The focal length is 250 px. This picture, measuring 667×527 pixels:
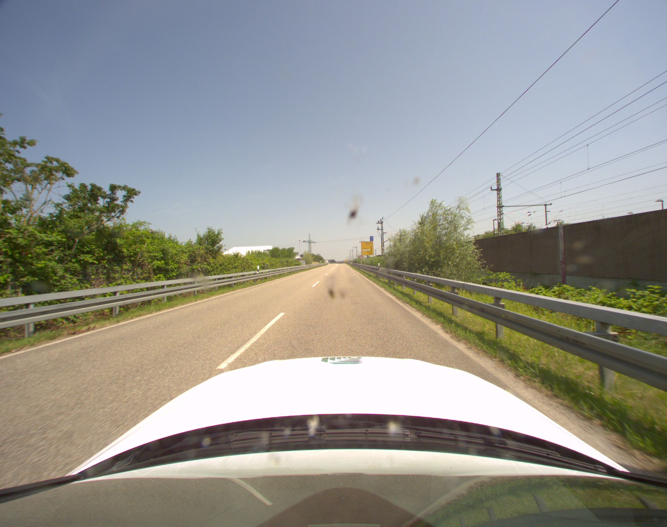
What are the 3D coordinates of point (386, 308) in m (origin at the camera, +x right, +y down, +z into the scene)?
(1.50, 1.42, 7.68)

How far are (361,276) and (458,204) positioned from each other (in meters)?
9.86

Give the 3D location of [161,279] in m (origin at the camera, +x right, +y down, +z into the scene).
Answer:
(-7.73, 0.75, 10.95)

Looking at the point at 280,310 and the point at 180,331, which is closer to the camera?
the point at 180,331

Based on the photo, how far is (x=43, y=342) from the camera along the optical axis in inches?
195

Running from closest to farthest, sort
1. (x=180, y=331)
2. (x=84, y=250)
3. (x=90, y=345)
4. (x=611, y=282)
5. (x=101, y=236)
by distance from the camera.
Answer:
(x=90, y=345), (x=180, y=331), (x=84, y=250), (x=101, y=236), (x=611, y=282)

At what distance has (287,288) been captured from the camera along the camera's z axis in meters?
13.7

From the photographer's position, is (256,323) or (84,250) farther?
(84,250)

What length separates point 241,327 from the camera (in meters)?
5.80

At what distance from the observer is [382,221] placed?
58.5 m

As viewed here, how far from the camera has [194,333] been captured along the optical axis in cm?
537

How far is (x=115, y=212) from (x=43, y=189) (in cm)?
163

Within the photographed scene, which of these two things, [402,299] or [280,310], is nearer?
[280,310]

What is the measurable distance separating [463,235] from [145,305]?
1537cm

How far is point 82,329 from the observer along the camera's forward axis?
5.63 metres

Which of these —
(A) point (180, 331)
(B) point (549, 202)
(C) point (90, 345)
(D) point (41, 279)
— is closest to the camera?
(C) point (90, 345)

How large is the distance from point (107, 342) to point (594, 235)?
15597 millimetres

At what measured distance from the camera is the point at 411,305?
8096 mm

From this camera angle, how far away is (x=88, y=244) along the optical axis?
805 centimetres

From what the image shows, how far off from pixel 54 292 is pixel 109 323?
196 cm

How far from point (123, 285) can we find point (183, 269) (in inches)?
203

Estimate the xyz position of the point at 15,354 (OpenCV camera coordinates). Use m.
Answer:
(-5.62, 1.59, 4.35)

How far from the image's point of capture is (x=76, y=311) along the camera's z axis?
601cm
